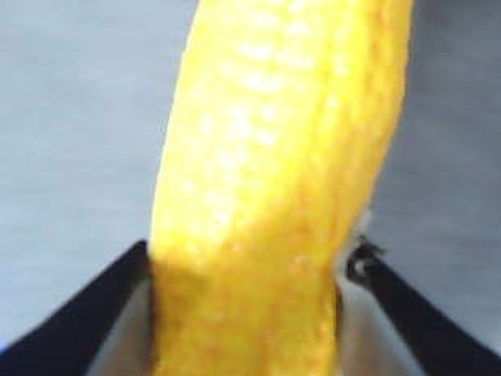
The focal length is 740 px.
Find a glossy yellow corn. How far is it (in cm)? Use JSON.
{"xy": [289, 94], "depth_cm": 10.8}
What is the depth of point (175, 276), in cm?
11.3
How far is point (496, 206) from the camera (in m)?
0.184
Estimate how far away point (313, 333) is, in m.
0.113
